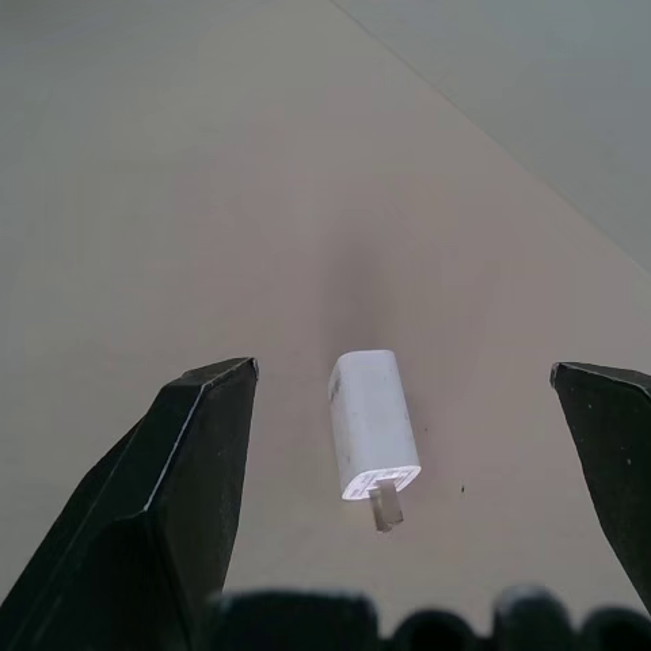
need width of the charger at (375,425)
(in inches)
About 1.2 in.

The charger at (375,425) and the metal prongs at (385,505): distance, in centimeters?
Best guess: 3.1 cm.

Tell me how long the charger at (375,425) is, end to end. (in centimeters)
6.6 cm.

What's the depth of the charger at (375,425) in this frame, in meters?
0.189 m, roughly.

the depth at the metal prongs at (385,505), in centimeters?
Around 19.5 cm.

